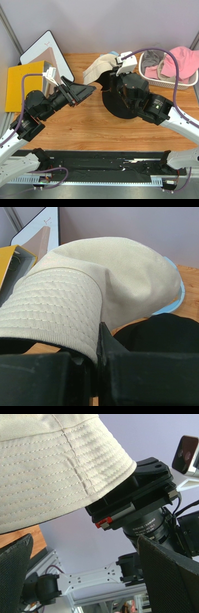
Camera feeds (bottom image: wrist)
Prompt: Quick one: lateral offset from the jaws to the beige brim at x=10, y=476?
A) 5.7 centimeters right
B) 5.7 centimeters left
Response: B) 5.7 centimeters left

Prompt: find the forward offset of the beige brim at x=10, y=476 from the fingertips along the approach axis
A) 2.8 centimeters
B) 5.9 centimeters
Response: A) 2.8 centimeters

